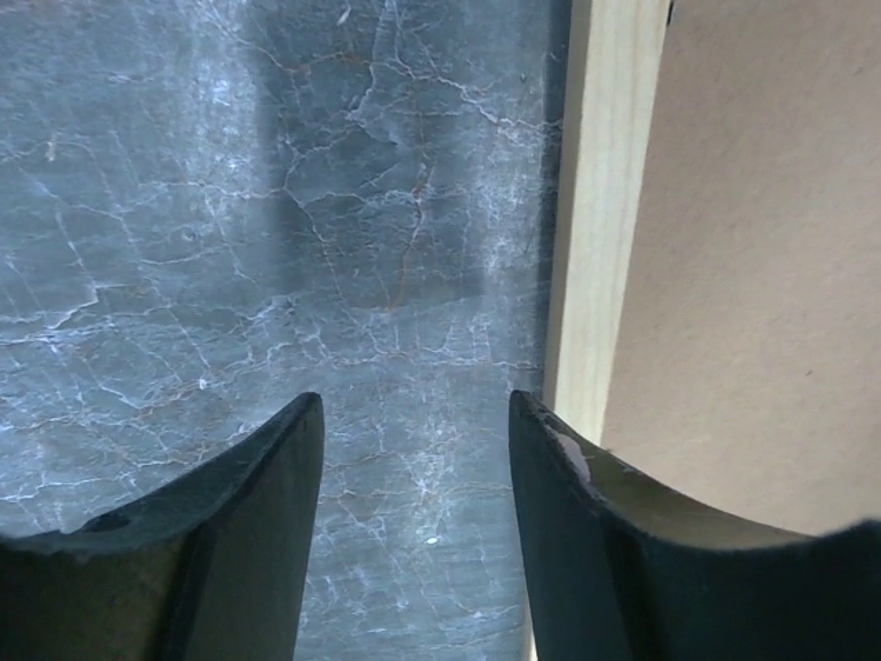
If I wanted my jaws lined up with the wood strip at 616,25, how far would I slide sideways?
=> 4.4 cm right
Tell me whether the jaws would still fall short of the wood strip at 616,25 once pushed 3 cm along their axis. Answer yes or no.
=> yes
